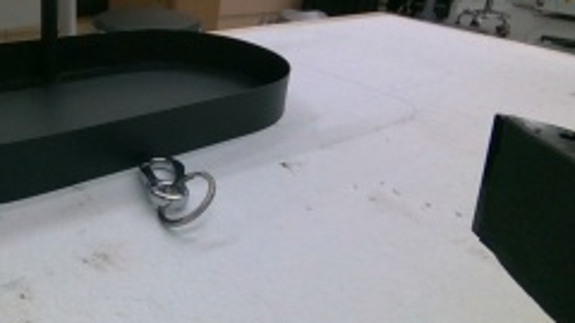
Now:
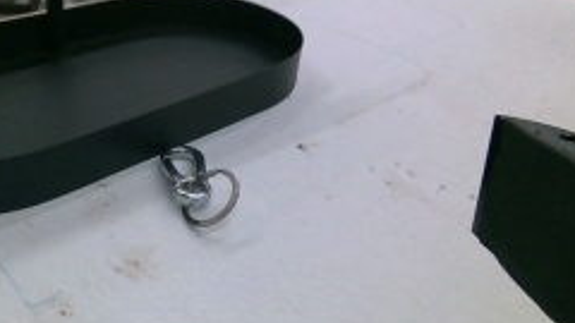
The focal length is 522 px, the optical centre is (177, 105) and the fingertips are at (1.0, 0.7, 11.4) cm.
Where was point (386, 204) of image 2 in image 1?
[369, 216]
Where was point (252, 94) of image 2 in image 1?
[238, 115]
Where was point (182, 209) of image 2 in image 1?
[158, 211]
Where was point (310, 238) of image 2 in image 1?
[288, 242]
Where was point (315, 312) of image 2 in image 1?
[288, 307]
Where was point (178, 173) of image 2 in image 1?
[156, 178]
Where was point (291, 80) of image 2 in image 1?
[278, 107]
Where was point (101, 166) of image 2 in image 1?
[80, 171]
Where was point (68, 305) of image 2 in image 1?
[28, 289]
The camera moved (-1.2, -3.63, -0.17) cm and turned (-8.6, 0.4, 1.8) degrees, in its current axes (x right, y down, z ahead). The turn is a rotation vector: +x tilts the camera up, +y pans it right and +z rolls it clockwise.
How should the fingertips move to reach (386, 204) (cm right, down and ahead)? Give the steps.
Same point in image 1: (369, 216)
Lens distortion: small
Corrected for the turn = (369, 216) rotated by (8.6, -0.4, -1.8) degrees = (363, 130)
Shift in y = 130 − 204 = -74 px
Pixels from centre = 130 − 105 = 25 px
Depth = (focal length × move down − pixels from centre × move ahead) / shift = (522 × (-3.63) − 25 × (-0.17)) / (-74) = (-1894.86 − (-4.25)) / (-74) = -1890.61 / (-74) = 25.5 cm
Right of the camera = (x − centre x) × depth / focal length = (386 − 177) × 25.5 / 522 = 10.2 cm
Down from the camera = (y − centre y) × depth / focal length = (204 − 105) × 25.5 / 522 = 4.8 cm
From the fingertips = (right, down, depth) − fingertips = (10.2, 4.8, 25.5) − (1.0, 0.7, 11.4) = (9.2, 4.1, 14.1) cm
Between the fingers? no
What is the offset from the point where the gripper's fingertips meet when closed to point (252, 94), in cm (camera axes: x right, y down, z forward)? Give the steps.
Same point in image 1: (238, 115)
Lens distortion: small
Corrected for the turn = (238, 115) rotated by (8.6, -0.4, -1.8) degrees = (234, 34)
Shift in y = 34 − 94 = -60 px
Pixels from centre = 34 − 105 = -71 px
Depth = (focal length × move down − pixels from centre × move ahead) / shift = (522 × (-3.63) − (-71) × (-0.17)) / (-60) = (-1894.86 − 12.07) / (-60) = -1906.93 / (-60) = 31.8 cm
Right of the camera = (x − centre x) × depth / focal length = (252 − 177) × 31.8 / 522 = 4.6 cm
Down from the camera = (y − centre y) × depth / focal length = (94 − 105) × 31.8 / 522 = -0.7 cm
From the fingertips = (right, down, depth) − fingertips = (4.6, -0.7, 31.8) − (1.0, 0.7, 11.4) = (3.6, -1.4, 20.4) cm
Between the fingers? no
